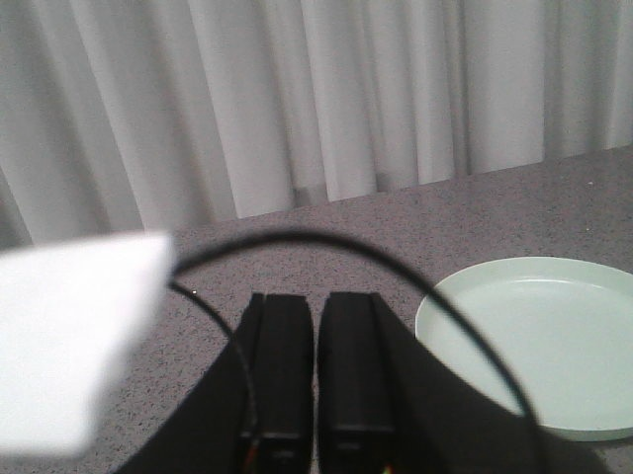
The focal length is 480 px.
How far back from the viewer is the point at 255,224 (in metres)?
0.66

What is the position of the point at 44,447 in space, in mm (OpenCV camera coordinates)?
(-44, 38, 79)

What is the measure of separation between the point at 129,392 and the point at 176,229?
32.9 centimetres

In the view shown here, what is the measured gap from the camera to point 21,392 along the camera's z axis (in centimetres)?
8.8

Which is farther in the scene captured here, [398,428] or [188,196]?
[188,196]

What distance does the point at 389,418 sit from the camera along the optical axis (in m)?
0.08

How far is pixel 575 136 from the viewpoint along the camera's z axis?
70.4cm

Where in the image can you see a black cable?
(298, 238)

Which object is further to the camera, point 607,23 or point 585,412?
point 607,23

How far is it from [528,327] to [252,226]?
0.38 m

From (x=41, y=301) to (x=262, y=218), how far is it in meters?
0.57

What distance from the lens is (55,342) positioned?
0.315 feet

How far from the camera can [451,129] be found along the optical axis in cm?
66.9

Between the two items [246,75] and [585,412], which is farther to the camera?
[246,75]

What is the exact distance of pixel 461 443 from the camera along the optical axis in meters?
0.06

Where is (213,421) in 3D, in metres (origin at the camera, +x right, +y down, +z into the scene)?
(-0.015, 0.029, 0.069)

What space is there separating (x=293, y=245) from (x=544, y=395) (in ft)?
1.07

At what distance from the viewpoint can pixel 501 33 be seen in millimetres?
618
